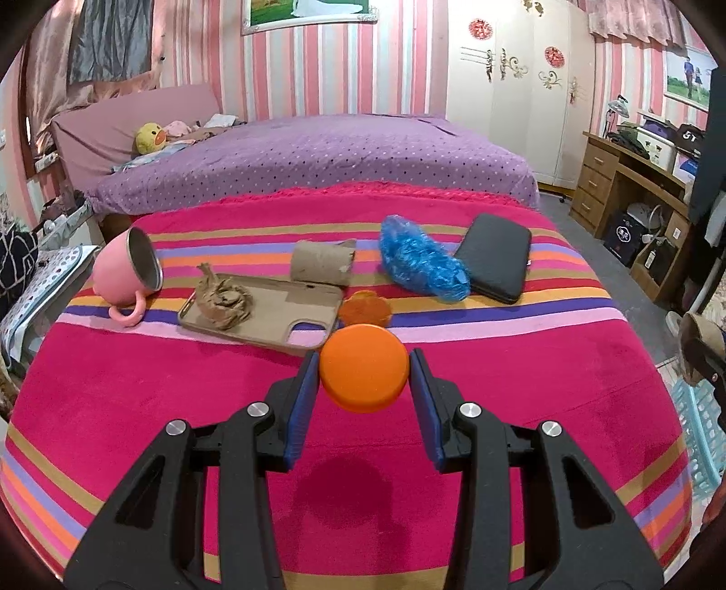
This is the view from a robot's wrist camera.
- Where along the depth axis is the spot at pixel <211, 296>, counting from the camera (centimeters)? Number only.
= 20.3
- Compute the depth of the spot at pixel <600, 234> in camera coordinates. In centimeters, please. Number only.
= 150.6
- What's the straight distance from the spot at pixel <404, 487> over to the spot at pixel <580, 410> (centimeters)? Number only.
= 14.4
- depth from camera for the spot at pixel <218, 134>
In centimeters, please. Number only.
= 170.2
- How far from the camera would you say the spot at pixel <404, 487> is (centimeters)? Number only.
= 12.7
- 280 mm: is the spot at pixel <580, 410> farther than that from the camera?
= No
